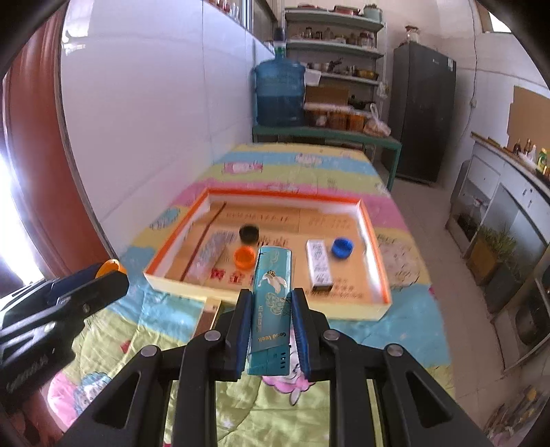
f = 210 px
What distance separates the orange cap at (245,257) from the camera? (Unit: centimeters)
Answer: about 29.4 cm
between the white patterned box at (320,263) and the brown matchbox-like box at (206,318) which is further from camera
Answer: the white patterned box
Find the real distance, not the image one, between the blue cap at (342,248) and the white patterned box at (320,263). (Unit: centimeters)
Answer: about 5.4 cm
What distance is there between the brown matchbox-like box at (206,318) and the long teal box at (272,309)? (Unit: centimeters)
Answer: about 12.7 cm
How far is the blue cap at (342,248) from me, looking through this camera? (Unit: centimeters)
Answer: about 30.3 cm
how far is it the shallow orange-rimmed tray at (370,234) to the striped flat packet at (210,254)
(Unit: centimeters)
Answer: about 23.6 cm
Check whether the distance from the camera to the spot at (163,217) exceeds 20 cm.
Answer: yes
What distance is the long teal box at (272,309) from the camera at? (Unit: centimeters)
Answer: about 11.7 cm
